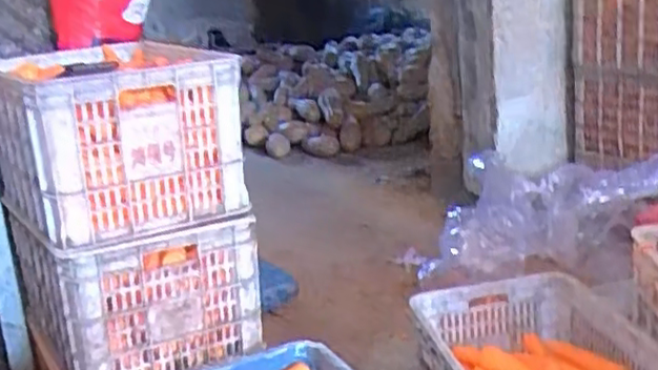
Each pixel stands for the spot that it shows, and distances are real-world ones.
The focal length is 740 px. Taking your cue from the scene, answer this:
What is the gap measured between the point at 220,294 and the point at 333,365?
239 millimetres

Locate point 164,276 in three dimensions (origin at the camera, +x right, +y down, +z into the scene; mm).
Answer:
(-282, 157, 1262)

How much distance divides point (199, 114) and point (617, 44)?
4.714 feet

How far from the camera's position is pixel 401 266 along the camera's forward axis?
88.44 inches

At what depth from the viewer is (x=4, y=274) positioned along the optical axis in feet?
5.271

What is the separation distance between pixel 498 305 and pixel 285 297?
0.676 m

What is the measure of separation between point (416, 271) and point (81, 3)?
1.189m

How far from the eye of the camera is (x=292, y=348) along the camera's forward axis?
1.354 meters

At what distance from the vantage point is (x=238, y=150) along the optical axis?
4.368 feet

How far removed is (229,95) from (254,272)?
32.5 cm

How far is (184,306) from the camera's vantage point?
4.233ft

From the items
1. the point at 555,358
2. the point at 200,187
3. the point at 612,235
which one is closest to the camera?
the point at 200,187

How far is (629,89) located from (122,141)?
160.8cm

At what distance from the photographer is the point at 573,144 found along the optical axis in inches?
103.51

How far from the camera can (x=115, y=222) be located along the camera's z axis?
122.3 centimetres

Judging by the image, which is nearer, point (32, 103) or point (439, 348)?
point (32, 103)

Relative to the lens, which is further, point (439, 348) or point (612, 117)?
point (612, 117)

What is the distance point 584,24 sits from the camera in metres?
2.305

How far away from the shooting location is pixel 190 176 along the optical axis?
4.203 feet

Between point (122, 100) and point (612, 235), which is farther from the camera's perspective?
point (612, 235)

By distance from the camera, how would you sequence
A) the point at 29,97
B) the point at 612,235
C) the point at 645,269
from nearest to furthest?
the point at 29,97 → the point at 645,269 → the point at 612,235

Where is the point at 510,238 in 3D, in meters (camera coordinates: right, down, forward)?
(0.519, 0.152, 2.117)

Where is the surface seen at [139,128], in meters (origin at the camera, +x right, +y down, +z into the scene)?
(-0.316, -0.094, 1.230)
